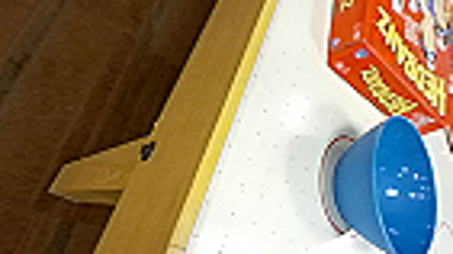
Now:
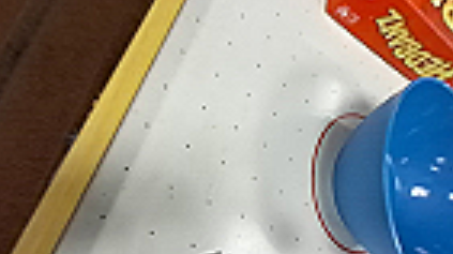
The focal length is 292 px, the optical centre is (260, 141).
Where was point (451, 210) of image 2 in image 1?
[411, 205]
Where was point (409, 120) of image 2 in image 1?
[383, 142]
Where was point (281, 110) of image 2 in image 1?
[301, 134]
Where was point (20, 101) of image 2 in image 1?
[19, 111]
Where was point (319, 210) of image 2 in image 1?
[325, 204]
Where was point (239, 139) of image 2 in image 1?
[277, 154]
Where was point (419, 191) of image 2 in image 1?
[390, 191]
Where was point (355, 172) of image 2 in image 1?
[351, 177]
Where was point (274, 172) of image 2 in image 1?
[298, 177]
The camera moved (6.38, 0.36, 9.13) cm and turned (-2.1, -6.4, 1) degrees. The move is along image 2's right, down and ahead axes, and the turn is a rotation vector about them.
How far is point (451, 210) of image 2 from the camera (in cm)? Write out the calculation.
In image 1: (411, 205)
Lens distortion: small
Without the rotation = (411, 205) rotated by (2.1, 6.4, -1) degrees = (455, 195)
Disparity in y = 195 - 210 = -15 px
Pixels from centre = 195 - 141 = 54 px
Depth = (focal length * move down - pixels from centre * move ahead) / disparity = (292 * 0.36 - 54 * 9.13) / (-15) = (105.12 - 493.02) / (-15) = -387.9 / (-15) = 25.9 cm
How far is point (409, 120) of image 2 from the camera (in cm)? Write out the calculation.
In image 1: (383, 142)
Lens distortion: small
Without the rotation = (383, 142) rotated by (2.1, 6.4, -1) degrees = (423, 128)
Disparity in x = 423 - 409 = 14 px
Pixels from centre = 423 - 260 = 163 px
Depth = (focal length * move right - pixels from centre * move ahead) / disparity = (292 * 6.38 - 163 * 9.13) / 14 = (1862.96 - 1488.19) / 14 = 374.77 / 14 = 26.8 cm
